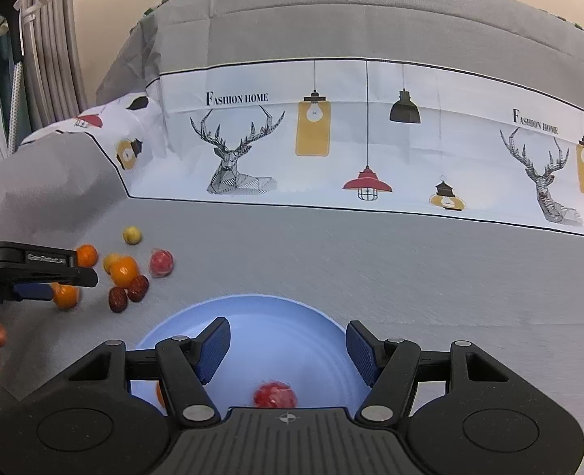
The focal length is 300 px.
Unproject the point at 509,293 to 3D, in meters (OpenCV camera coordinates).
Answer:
(0.256, 0.062, 0.286)

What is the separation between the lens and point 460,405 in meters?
0.053

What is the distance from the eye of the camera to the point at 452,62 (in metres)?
0.448

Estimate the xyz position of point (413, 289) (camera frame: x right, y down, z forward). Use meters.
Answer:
(0.131, 0.055, 0.307)

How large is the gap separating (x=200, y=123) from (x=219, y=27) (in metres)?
0.215

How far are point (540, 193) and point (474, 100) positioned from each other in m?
0.218

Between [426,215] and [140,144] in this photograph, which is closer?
[426,215]

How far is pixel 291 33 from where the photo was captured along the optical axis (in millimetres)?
492

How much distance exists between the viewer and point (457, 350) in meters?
0.081

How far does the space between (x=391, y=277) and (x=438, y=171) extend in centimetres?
26.7

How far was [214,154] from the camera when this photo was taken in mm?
565

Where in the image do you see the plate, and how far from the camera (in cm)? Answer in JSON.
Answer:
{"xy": [259, 311], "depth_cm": 27.3}

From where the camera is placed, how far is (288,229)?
1.347 ft

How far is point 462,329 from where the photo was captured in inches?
10.08

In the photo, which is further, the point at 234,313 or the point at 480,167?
the point at 480,167

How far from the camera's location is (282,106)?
21.19 inches

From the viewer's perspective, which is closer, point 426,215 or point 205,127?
point 426,215

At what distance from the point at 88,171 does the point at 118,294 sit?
0.245 m
